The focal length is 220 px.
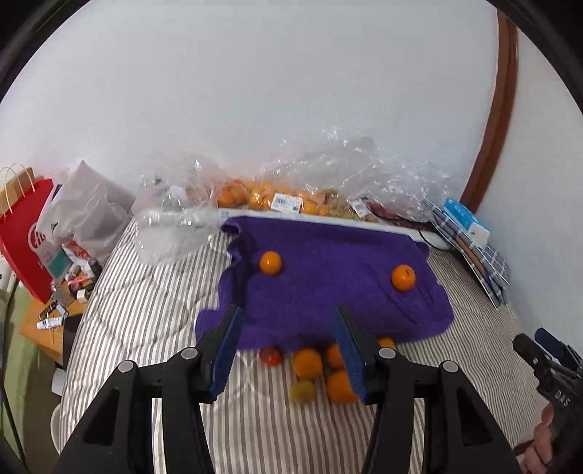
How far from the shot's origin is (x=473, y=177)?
0.532 meters

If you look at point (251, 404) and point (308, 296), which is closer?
point (251, 404)

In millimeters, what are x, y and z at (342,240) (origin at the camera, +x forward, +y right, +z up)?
(396, 98, 21)

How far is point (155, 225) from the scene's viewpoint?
269 millimetres

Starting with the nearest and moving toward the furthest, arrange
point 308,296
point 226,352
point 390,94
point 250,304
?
1. point 226,352
2. point 250,304
3. point 308,296
4. point 390,94

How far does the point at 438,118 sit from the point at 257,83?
18.75 inches

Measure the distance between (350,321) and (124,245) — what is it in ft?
1.303

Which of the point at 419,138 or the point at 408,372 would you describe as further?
the point at 419,138

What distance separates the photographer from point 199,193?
1.127 feet

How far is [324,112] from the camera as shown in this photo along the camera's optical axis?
0.419 meters

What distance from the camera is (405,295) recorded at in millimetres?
322

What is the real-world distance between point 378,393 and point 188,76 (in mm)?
539

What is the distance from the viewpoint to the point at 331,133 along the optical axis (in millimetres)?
450

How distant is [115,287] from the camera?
0.859 feet

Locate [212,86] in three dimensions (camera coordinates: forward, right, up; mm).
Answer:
(347, -155, 341)

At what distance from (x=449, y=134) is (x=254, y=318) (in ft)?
2.245

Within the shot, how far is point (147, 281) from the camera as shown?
0.937ft

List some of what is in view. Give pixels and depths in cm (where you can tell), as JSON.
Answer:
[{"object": "red tomato", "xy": [270, 356], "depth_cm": 22.2}, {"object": "red paper bag", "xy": [22, 233]}, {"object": "greenish fruit", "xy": [302, 391], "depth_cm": 19.4}, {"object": "purple towel", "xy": [328, 287], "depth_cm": 32.2}]
